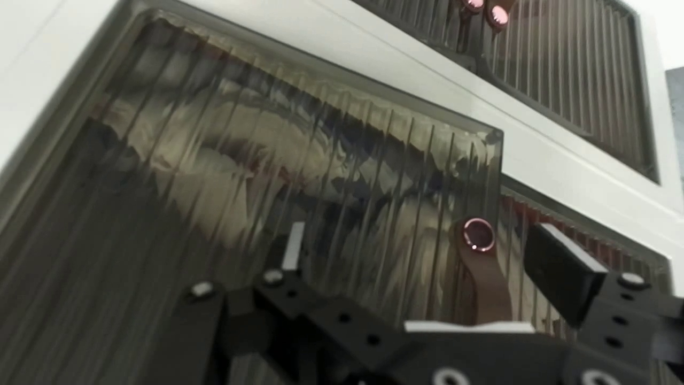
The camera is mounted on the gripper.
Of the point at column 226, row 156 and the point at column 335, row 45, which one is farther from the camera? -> point at column 335, row 45
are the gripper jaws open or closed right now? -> The jaws are open, with a gap between them.
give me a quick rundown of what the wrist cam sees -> A tilted close-up of a white storage unit with see-through ribbed panels, some fitted with pull straps held by round studs. Blurry items show through the panels but can't be made out. Black gripper parts cover the bottom of the view.
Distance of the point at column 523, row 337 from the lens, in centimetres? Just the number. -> 9.4
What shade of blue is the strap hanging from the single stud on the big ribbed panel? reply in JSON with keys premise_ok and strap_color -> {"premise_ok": false, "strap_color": "brown"}
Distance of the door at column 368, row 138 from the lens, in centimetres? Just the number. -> 21.8
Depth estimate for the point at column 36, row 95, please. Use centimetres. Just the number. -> 15.9
